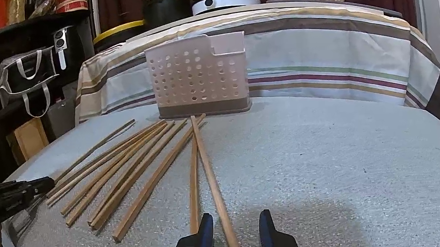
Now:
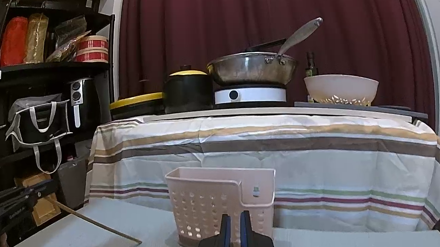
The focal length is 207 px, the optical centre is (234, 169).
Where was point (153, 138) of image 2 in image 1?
[135, 50]
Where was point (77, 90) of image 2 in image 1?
[60, 38]
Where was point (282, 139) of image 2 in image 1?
[254, 23]
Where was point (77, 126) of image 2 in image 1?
[63, 68]
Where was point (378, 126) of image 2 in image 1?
[346, 10]
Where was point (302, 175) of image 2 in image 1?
[277, 54]
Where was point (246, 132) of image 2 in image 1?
[221, 23]
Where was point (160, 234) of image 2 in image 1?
[142, 117]
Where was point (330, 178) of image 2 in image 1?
[305, 55]
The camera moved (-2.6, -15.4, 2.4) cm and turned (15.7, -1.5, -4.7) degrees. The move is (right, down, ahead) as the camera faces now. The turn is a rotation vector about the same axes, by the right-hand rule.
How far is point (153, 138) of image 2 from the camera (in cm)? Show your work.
Same point in image 1: (135, 50)
Lens distortion: too large to triangulate
Depth ≈ 59.8 cm
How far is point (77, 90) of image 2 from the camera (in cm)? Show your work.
Same point in image 1: (60, 38)
Lens distortion: too large to triangulate
Depth ≈ 77.7 cm
